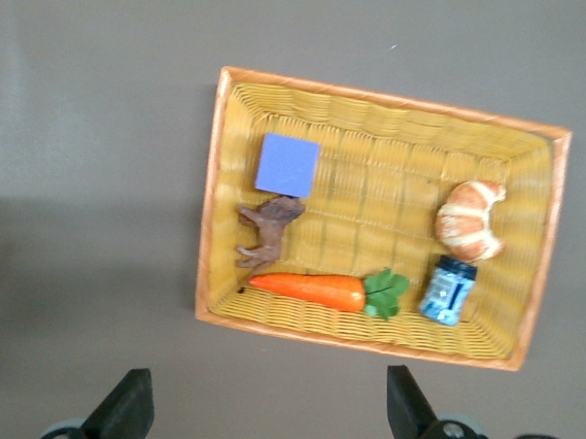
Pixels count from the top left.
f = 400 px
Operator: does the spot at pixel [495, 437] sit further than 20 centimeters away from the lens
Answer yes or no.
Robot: yes
